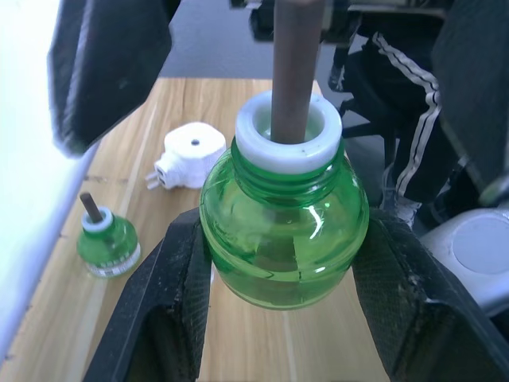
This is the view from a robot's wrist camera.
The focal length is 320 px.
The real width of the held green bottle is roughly 3.9 centimeters.
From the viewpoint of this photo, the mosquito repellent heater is 29.1 centimeters away.
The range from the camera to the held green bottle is 6.8 centimeters.
